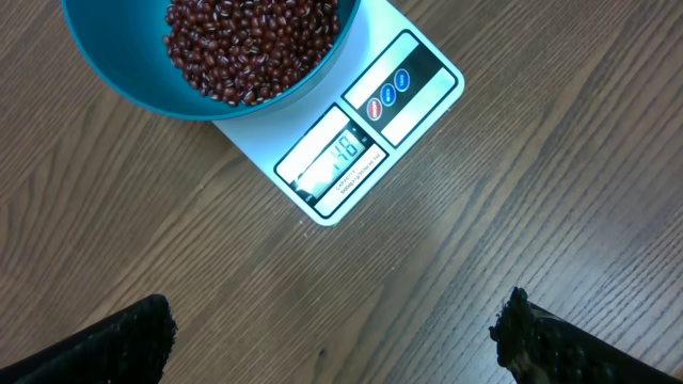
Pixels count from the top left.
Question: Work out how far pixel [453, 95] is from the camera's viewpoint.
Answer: 25.0 cm

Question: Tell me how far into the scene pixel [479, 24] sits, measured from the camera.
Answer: 26.3 cm

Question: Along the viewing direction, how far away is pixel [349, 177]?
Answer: 25.5 cm

